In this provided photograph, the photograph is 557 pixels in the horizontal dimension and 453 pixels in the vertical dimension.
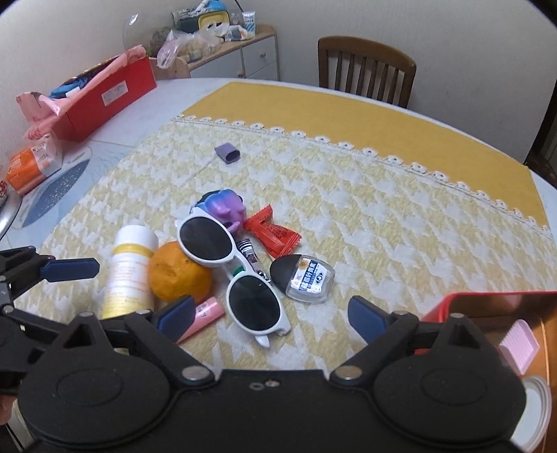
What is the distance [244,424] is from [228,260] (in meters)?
0.154

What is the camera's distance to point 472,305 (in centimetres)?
14.2

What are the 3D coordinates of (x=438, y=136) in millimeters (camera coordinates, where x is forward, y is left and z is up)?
(347, -276, 171)

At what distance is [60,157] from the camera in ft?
1.313

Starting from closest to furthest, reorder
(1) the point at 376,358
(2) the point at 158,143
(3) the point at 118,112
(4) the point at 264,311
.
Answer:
1. (1) the point at 376,358
2. (4) the point at 264,311
3. (2) the point at 158,143
4. (3) the point at 118,112

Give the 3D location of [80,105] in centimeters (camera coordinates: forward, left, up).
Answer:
(41.0, 44.0, 30.1)

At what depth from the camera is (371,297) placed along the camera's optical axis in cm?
20.6

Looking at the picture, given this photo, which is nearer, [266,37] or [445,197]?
[445,197]

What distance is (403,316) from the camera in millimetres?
88

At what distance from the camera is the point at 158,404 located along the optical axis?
1.66 inches

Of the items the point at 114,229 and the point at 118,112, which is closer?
the point at 114,229

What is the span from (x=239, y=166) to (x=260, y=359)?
0.758ft

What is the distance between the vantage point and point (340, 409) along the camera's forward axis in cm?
4.5

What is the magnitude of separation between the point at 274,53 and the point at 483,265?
1.165m

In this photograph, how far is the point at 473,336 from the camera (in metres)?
0.064

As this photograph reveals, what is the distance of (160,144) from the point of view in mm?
378

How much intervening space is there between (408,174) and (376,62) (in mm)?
818

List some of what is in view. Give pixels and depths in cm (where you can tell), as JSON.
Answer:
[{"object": "yellow cloth", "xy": [383, 216], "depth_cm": 25.6}, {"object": "small purple sleeve", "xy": [227, 152], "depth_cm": 31.8}, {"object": "black cap", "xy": [284, 271], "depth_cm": 21.2}, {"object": "nail clipper", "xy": [251, 258]}, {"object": "orange pack", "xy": [31, 167]}, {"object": "open red box", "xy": [487, 307], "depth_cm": 14.4}]
